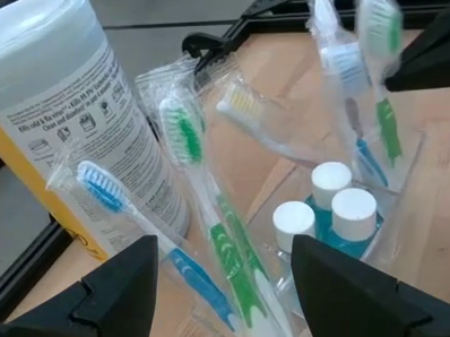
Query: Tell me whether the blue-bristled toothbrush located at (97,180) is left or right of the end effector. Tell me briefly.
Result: Hmm, left.
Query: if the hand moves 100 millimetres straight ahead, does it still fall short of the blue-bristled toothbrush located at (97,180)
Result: no
